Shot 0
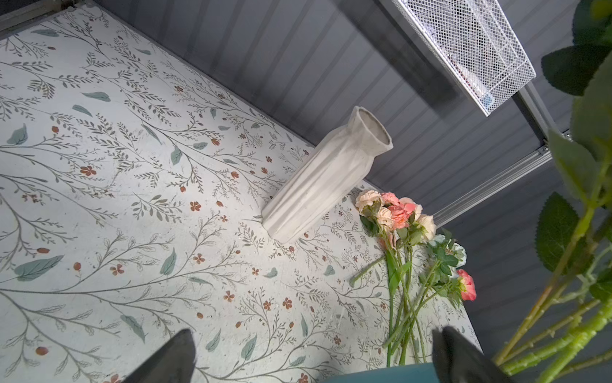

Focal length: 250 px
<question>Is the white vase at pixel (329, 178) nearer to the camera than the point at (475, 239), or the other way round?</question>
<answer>the white vase at pixel (329, 178)</answer>
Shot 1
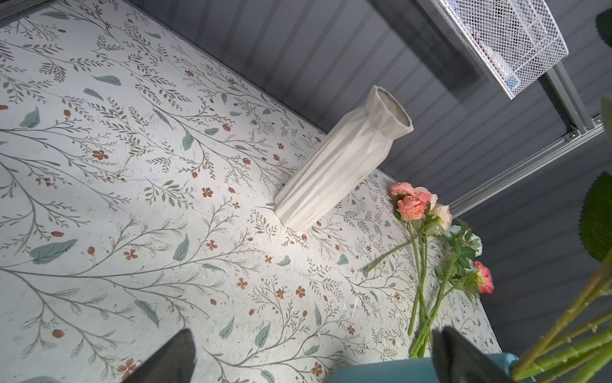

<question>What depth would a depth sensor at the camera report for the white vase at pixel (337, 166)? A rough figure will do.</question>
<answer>332 mm</answer>
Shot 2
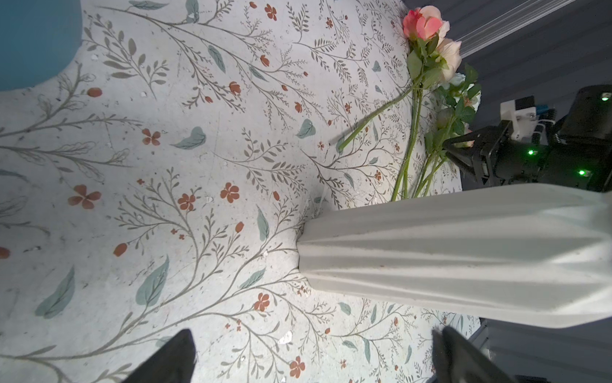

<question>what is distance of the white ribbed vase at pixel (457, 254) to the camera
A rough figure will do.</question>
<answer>141 mm</answer>
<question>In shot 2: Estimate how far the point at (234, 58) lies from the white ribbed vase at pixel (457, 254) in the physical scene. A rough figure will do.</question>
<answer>243 mm</answer>
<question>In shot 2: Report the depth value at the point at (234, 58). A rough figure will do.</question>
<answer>244 mm</answer>
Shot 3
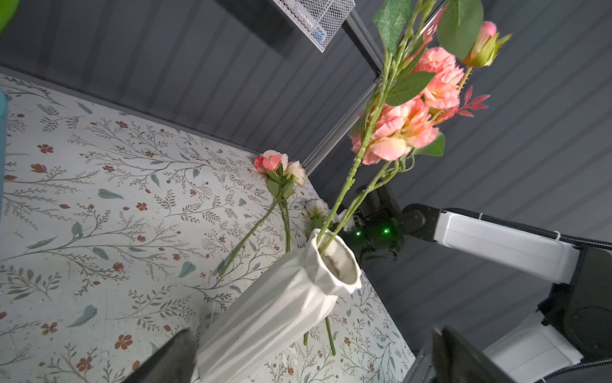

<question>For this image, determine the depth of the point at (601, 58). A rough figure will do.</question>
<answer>551 mm</answer>
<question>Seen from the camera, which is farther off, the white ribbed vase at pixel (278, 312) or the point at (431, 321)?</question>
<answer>the point at (431, 321)</answer>
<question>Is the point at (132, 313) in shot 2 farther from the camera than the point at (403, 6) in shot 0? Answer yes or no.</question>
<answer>no</answer>
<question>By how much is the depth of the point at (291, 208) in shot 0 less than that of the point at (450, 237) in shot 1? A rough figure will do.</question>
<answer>387 mm</answer>
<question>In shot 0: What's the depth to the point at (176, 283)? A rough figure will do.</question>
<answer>303 mm</answer>
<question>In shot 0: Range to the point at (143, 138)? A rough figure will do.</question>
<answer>391 mm</answer>
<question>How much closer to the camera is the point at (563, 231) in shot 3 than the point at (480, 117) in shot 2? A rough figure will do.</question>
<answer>138 mm</answer>
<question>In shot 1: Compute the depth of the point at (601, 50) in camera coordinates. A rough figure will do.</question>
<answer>562 mm</answer>
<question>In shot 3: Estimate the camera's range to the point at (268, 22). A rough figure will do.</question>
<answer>588 mm</answer>
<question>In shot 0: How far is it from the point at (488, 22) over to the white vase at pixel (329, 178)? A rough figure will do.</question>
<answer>451 mm</answer>
